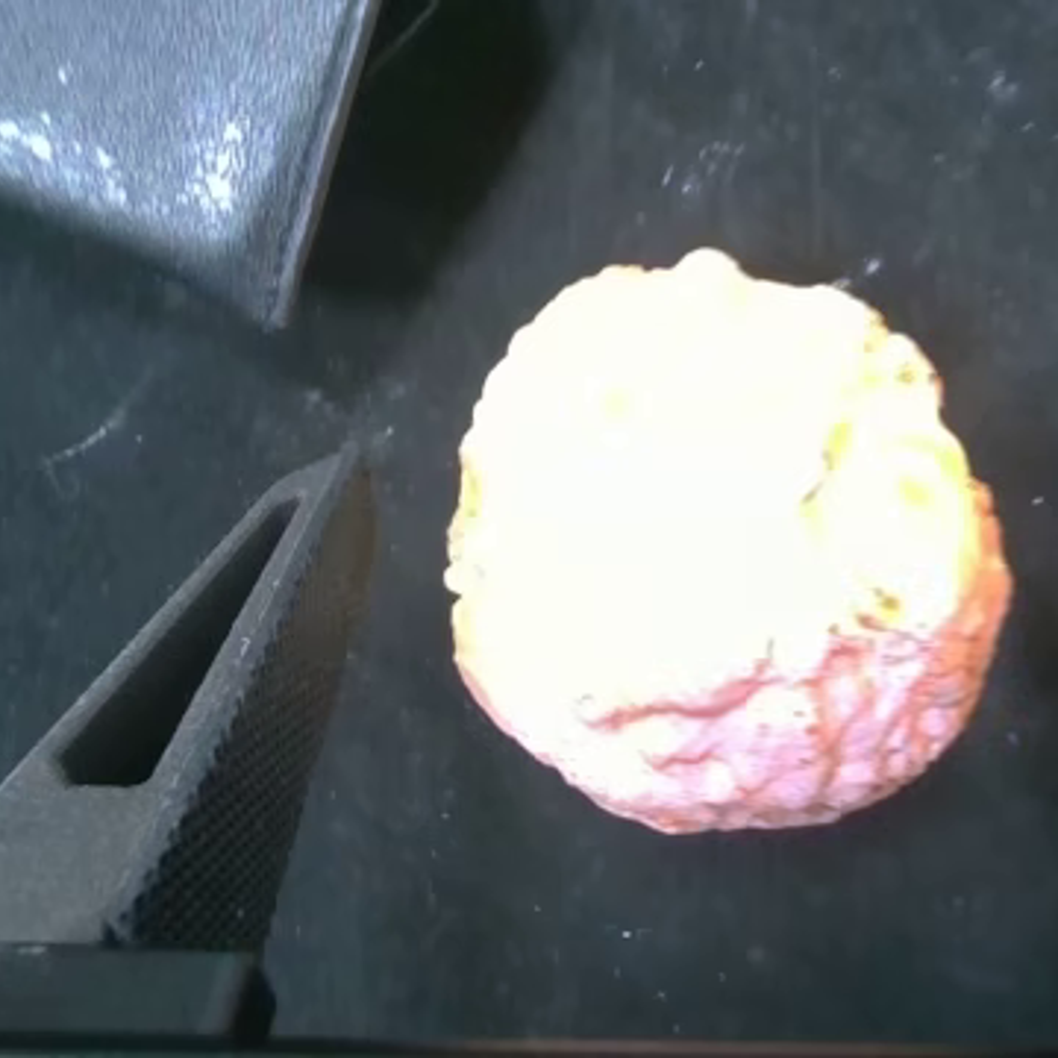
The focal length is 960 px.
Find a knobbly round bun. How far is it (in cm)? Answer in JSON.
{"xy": [727, 545], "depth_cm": 10.4}
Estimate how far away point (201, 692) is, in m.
0.086
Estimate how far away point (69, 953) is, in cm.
6.3
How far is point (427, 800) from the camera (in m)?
0.161
